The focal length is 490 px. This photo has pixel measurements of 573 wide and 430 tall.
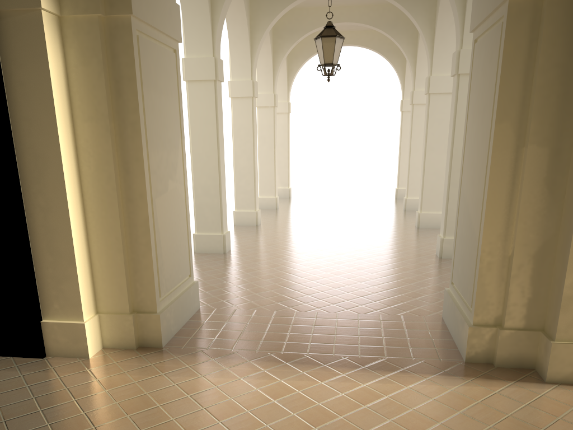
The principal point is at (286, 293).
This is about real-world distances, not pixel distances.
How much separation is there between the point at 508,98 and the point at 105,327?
4.96m

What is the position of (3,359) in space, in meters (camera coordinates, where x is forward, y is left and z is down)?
(5.61, 3.24, 0.75)

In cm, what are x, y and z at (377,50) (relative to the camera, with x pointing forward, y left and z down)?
(1969, -365, -976)

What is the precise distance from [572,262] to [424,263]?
5.25 meters

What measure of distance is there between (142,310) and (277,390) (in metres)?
2.05

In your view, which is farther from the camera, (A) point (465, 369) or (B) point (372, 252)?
(B) point (372, 252)

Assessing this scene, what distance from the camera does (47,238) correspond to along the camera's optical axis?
17.4ft

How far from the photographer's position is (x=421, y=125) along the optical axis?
16.7 metres

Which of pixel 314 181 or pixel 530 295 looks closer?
pixel 530 295

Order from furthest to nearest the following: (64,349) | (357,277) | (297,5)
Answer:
1. (297,5)
2. (357,277)
3. (64,349)

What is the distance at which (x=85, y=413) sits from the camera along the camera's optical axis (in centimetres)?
446

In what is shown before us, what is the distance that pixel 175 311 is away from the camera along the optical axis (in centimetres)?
628

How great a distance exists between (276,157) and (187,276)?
11959mm

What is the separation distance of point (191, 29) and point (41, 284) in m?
6.64

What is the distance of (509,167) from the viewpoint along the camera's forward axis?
191 inches

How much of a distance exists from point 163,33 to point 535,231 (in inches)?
184

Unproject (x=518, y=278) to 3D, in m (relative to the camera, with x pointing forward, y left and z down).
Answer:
(5.05, -2.39, -0.15)

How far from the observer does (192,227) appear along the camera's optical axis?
47.3 ft

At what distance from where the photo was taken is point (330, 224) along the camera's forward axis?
14628 millimetres

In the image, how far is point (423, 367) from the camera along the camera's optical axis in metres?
5.34

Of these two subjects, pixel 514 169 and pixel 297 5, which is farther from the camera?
pixel 297 5

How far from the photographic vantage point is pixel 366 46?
19706mm

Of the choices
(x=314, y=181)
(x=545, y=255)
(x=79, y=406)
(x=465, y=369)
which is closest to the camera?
(x=79, y=406)
